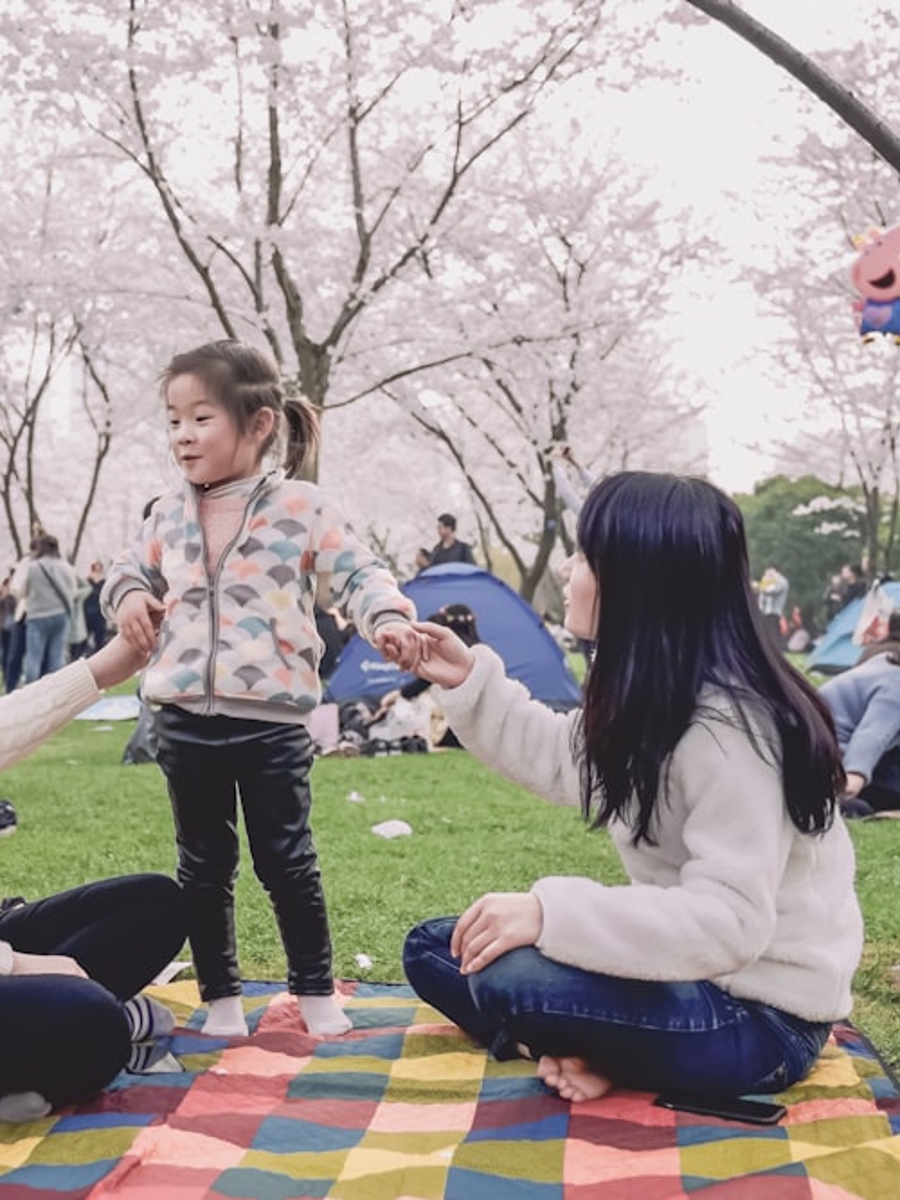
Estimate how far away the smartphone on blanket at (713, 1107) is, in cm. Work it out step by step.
Edge pixels: (655, 1097), (785, 1116)
Physical span ≈ 23.0 cm
Span in pixels = √((785 − 655)² + (1116 − 1097)²) = 131 px
Focal length ≈ 1440 px
Distance = focal length × physical span ÷ span in pixels = 1440 × 23.0 ÷ 131 = 252.8 cm
